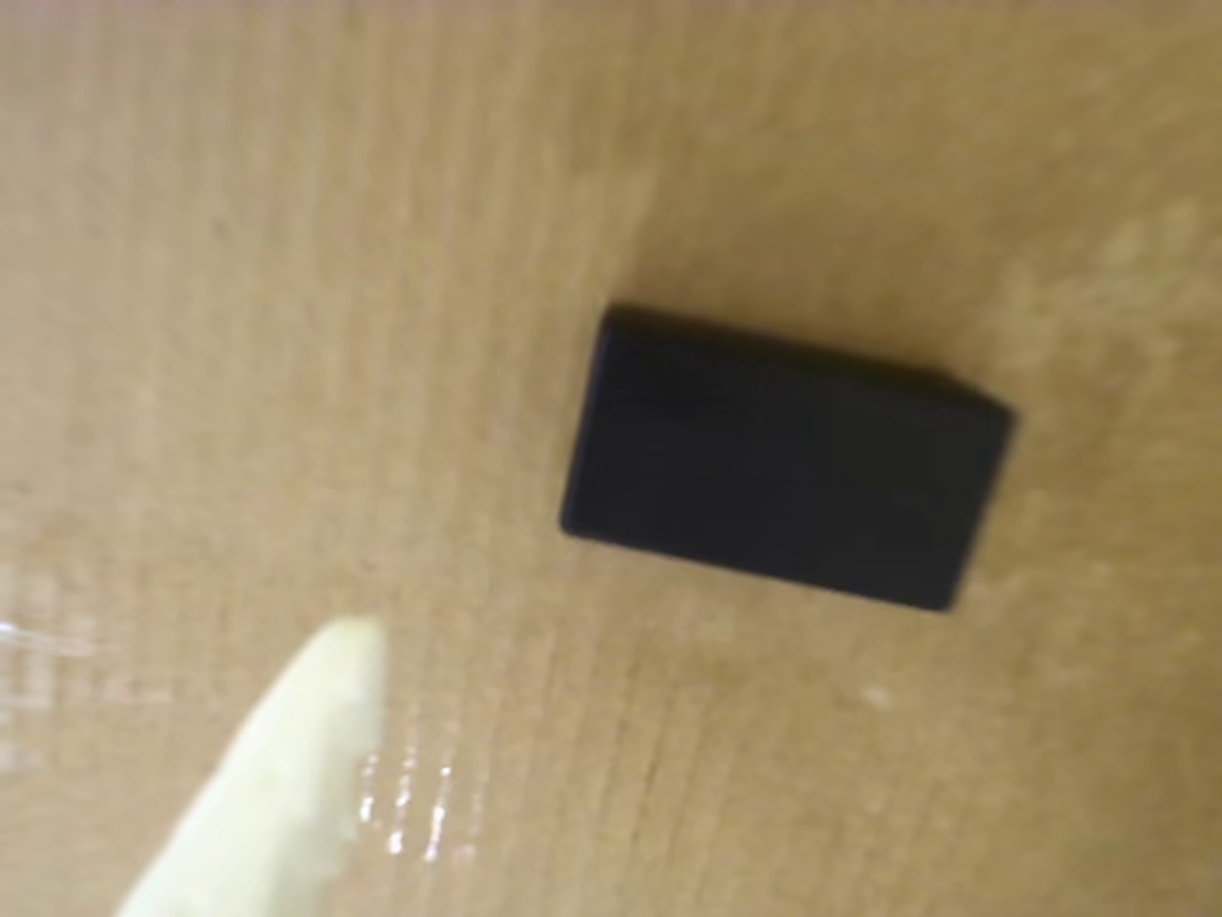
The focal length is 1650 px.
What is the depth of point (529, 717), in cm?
17.4
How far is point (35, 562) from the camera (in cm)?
16.3
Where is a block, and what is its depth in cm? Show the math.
Pixel: (783, 461)
Edges: (580, 416), (986, 502)
Size in pixels = √((986 - 580)² + (502 - 416)²) = 415 px
Real size ≈ 3.6 cm
Distance = focal length · real size / size in pixels = 1650 · 3.6 / 415 = 14.3 cm
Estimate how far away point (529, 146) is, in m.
0.151
